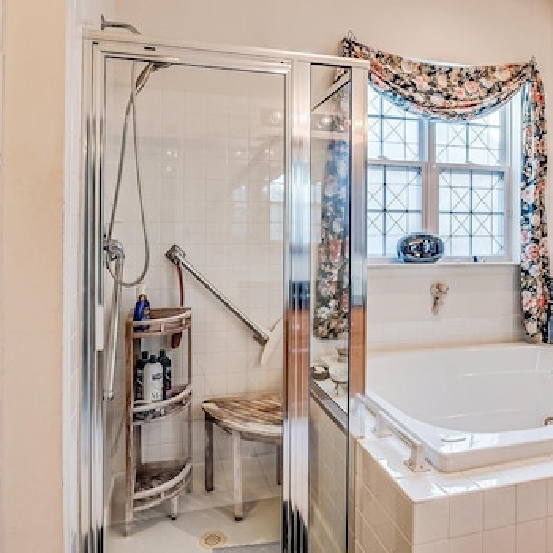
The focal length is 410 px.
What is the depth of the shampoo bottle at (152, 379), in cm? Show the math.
Edge pixels: (152, 355), (152, 403)
Actual size ≈ 20.2 cm
Size in pixels = 403 - 355 = 48 px
Distance = focal length · actual size / size in pixels = 410 · 20.2 / 48 = 172.5 cm
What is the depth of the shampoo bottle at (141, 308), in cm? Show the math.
Edge pixels: (142, 290), (138, 321)
Actual size ≈ 13.4 cm
Size in pixels = √((142 - 138)² + (321 - 290)²) = 31 px
Distance = focal length · actual size / size in pixels = 410 · 13.4 / 31 = 177.2 cm
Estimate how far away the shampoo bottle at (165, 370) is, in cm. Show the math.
Edge pixels: (161, 348), (168, 398)
Actual size ≈ 21.9 cm
Size in pixels = √((168 - 161)² + (398 - 348)²) = 50 px
Distance = focal length · actual size / size in pixels = 410 · 21.9 / 50 = 179.6 cm
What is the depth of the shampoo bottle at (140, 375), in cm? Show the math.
Edge pixels: (142, 351), (136, 401)
Actual size ≈ 21.0 cm
Size in pixels = √((142 - 136)² + (401 - 351)²) = 50 px
Distance = focal length · actual size / size in pixels = 410 · 21.0 / 50 = 172.2 cm
